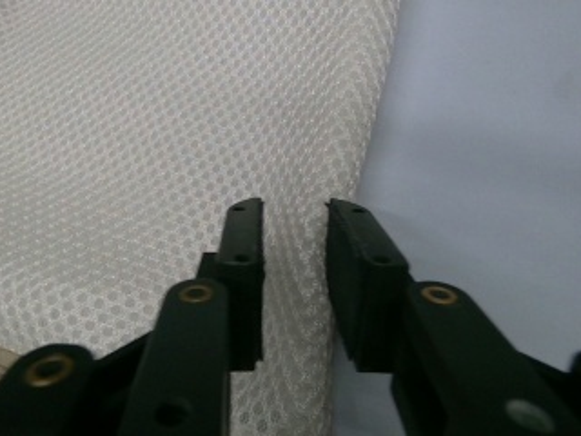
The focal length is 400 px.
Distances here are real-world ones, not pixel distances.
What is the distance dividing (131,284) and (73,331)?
0.060 feet

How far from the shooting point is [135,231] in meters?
0.114

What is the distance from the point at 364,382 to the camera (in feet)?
0.314

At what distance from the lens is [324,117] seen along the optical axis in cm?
11.8

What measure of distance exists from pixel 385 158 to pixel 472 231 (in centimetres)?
3.4

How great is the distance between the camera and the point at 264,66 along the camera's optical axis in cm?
13.2

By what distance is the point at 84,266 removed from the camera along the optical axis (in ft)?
0.357

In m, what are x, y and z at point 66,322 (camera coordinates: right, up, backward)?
(-0.059, -0.027, -0.099)

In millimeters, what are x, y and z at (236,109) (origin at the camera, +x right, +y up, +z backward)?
(-17, 35, -126)

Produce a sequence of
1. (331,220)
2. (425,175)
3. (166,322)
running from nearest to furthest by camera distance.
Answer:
(166,322)
(331,220)
(425,175)

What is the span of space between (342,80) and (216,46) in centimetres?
4.6

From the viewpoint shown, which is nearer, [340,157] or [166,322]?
[166,322]

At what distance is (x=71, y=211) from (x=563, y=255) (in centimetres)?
14.7

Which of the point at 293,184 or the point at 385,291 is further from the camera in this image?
the point at 293,184

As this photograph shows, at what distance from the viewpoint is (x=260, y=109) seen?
12.6cm

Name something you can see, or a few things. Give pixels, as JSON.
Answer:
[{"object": "mesh", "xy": [289, 300]}]

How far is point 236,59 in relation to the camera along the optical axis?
5.19 inches

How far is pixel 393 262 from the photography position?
7.4 centimetres
